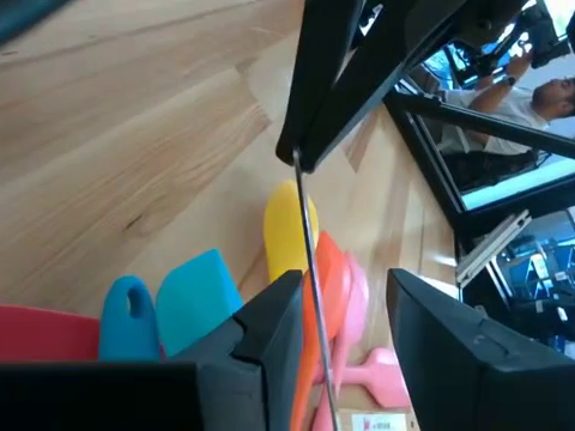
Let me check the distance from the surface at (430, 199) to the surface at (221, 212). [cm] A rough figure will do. approx 43 cm
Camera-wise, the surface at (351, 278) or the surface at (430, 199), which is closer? The surface at (351, 278) is in front.
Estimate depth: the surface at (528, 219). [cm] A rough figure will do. About 54 cm from the camera.
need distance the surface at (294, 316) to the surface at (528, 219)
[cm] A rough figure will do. Around 57 cm.
